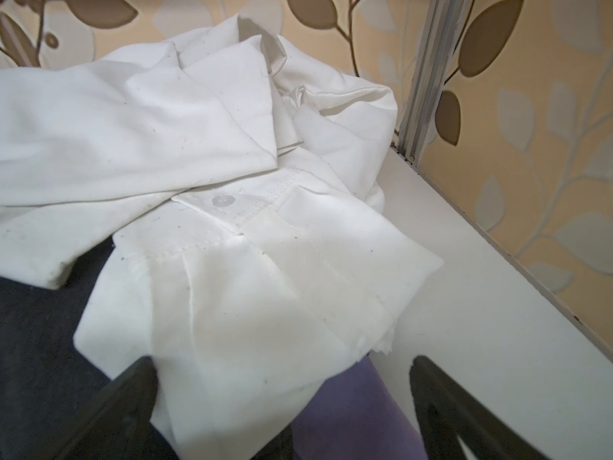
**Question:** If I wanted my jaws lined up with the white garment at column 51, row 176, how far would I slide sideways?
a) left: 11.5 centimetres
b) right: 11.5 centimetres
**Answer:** a)

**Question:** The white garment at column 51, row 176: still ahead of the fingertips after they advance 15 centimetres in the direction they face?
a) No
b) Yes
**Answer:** a)

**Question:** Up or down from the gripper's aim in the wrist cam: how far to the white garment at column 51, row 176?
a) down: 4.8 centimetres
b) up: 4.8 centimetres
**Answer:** b)

